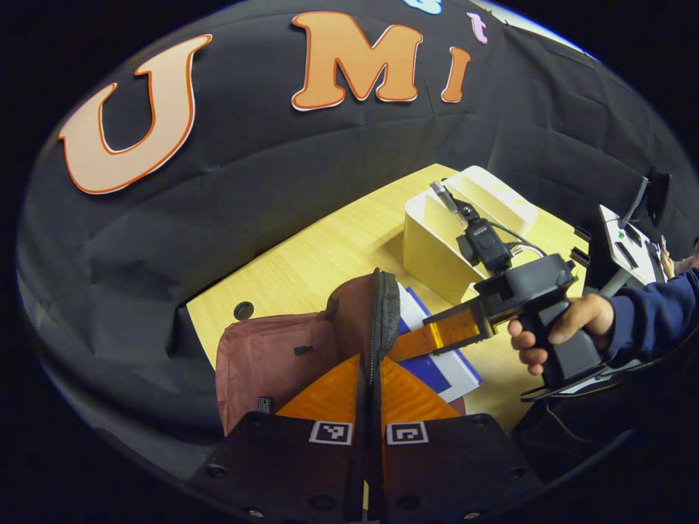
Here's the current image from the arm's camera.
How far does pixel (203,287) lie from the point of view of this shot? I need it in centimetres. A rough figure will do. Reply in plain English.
The range from the camera to pixel (203,287) is 53 centimetres.
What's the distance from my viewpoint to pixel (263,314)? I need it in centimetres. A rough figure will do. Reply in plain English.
Relative to the camera, pixel (263,314) sits at a depth of 51 centimetres.
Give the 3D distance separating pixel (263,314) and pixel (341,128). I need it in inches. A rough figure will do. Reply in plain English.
The 3D distance between pixel (263,314) and pixel (341,128) comes to 21 inches.
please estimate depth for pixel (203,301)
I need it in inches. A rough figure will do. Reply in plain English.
From where the picture was taken, pixel (203,301) is about 21 inches away.
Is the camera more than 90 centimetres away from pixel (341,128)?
No.
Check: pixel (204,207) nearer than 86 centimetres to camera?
Yes.
